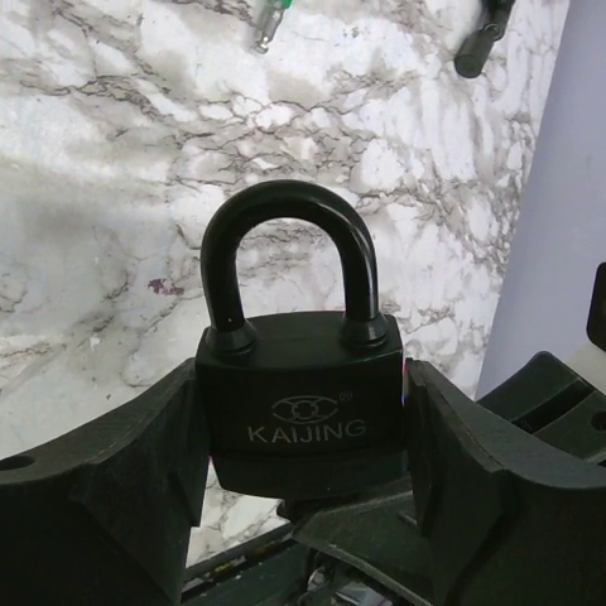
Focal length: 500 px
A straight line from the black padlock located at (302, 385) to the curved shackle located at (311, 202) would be 4 centimetres long.
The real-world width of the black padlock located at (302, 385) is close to 5 centimetres.
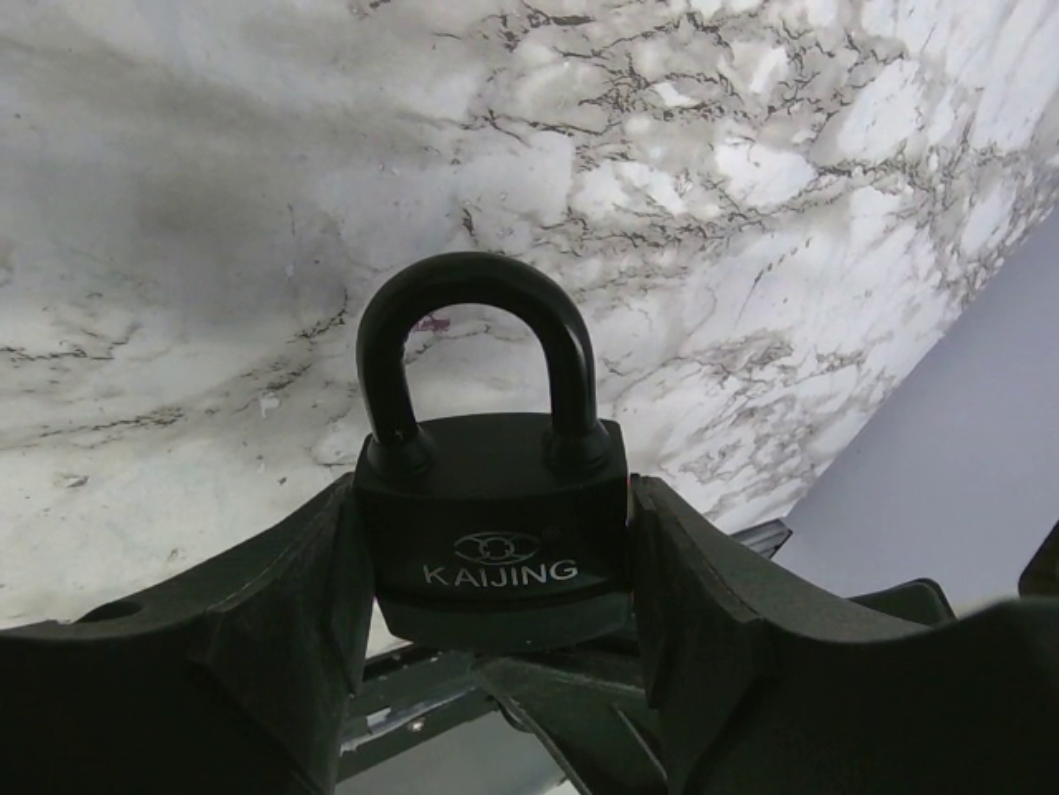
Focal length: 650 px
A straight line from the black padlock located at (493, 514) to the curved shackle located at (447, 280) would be 4 centimetres long.
